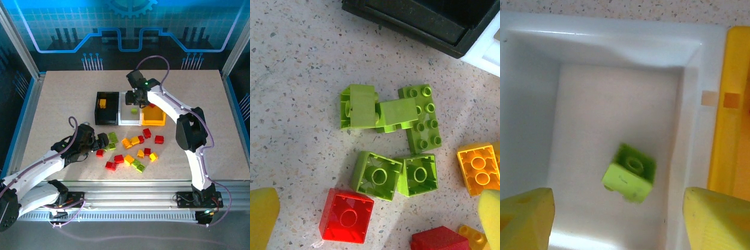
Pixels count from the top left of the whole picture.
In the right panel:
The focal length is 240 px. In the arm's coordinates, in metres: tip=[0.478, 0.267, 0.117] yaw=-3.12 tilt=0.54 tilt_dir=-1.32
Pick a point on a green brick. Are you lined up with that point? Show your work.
Green brick: at (629, 172)
Spot straight below the gripper: (631, 169)
Gap right in the picture ≈ -0.001 m
Gap up in the picture ≈ -0.002 m
Picture right, in the arm's axes = (cos(yaw), sin(yaw)) = (cos(-3.12), sin(-3.12)) = (-1.000, -0.022)
Picture up, in the arm's axes = (-sin(yaw), cos(yaw)) = (0.022, -1.000)
Move = gap right × picture right + gap up × picture up = -0.001 × (-1.000, -0.022) + (-0.002) × (0.022, -1.000) = (0.001, 0.002) m
Goal = tip + move = (0.478, 0.267) + (0.001, 0.002) = (0.479, 0.269) m
Length of the move = √(0.001² + 0.002²) = 0.002 m
Lined up (within 0.02 m)? 0.002 < 0.02, so yes
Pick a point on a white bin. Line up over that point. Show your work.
White bin: at (602, 26)
Spot straight below the gripper: (631, 169)
Gap right in the picture ≈ -0.009 m
Gap up in the picture ≈ 0.079 m
Picture right, in the arm's axes = (cos(yaw), sin(yaw)) = (cos(-3.12), sin(-3.12)) = (-1.000, -0.022)
Picture up, in the arm's axes = (-sin(yaw), cos(yaw)) = (0.022, -1.000)
Move = gap right × picture right + gap up × picture up = -0.009 × (-1.000, -0.022) + 0.079 × (0.022, -1.000) = (0.011, -0.079) m
Goal = tip + move = (0.478, 0.267) + (0.011, -0.079) = (0.489, 0.188) m
Length of the move = √(0.011² + (-0.079)²) = 0.080 m
Lined up before the move (within 0.02 m)? 0.080 ≥ 0.02, so no
